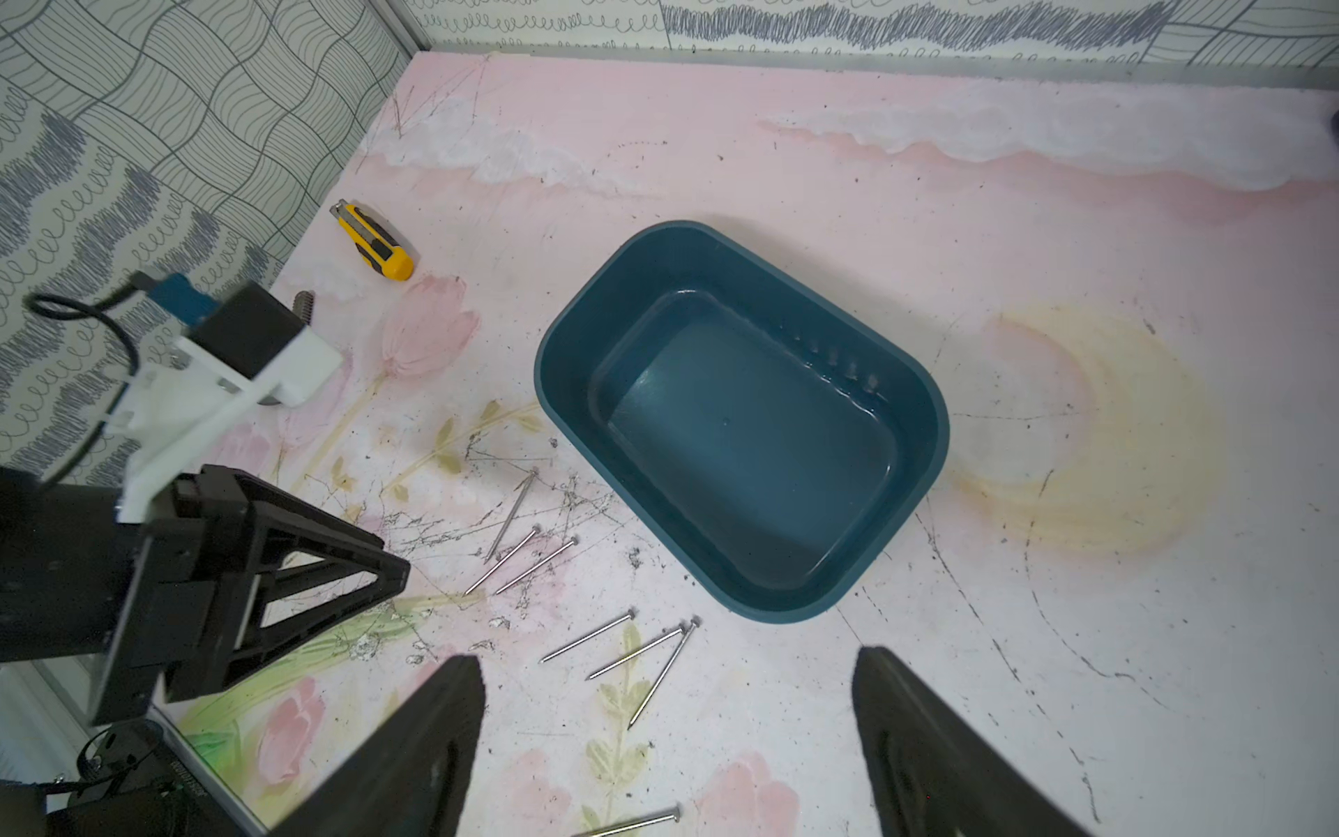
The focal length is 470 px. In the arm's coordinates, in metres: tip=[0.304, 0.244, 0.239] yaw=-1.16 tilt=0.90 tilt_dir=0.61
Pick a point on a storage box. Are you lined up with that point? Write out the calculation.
Storage box: at (573, 348)
Where the gripper would land if lowered vertically: (751, 645)
Gap right in the picture ~ -0.117 m
Gap up in the picture ~ 0.190 m
Picture right, in the arm's axes = (cos(yaw), sin(yaw)) = (cos(-1.16), sin(-1.16)) = (0.399, -0.917)
Picture up, in the arm's axes = (-sin(yaw), cos(yaw)) = (0.917, 0.399)
Move = gap right * picture right + gap up * picture up = -0.117 * (0.399, -0.917) + 0.190 * (0.917, 0.399) = (0.128, 0.183) m
New position = tip + move = (0.304, 0.244) + (0.128, 0.183) = (0.432, 0.427) m
Length of the move = sqrt(0.128**2 + 0.183**2) = 0.223 m
Lined up (within 0.02 m)? 0.223 >= 0.02, so no
